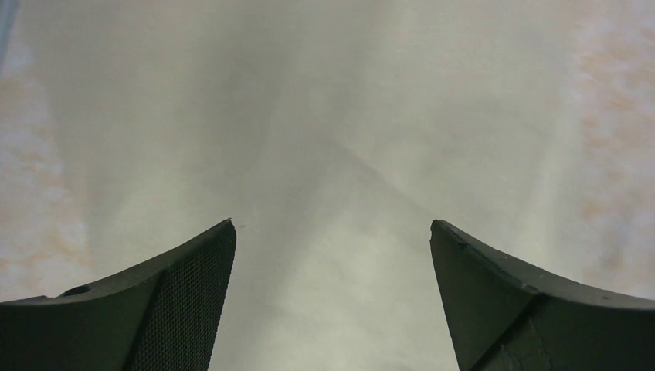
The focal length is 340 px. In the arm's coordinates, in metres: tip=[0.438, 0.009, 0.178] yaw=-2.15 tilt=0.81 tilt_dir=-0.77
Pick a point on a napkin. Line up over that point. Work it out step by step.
Napkin: at (332, 116)
Going straight down, the gripper lands at: (298, 193)
Gap right in the picture ≈ 0.031 m
Gap up in the picture ≈ 0.071 m
Picture right, in the arm's axes = (cos(yaw), sin(yaw)) = (cos(-2.15), sin(-2.15)) = (-0.547, -0.837)
Picture up, in the arm's axes = (-sin(yaw), cos(yaw)) = (0.837, -0.547)
Move = gap right × picture right + gap up × picture up = 0.031 × (-0.547, -0.837) + 0.071 × (0.837, -0.547) = (0.042, -0.065) m
Target = tip + move = (0.438, 0.009) + (0.042, -0.065) = (0.480, -0.056) m
Length of the move = √(0.042² + (-0.065)²) = 0.077 m
Already lined up (within 0.02 m)? 0.077 ≥ 0.02, so no
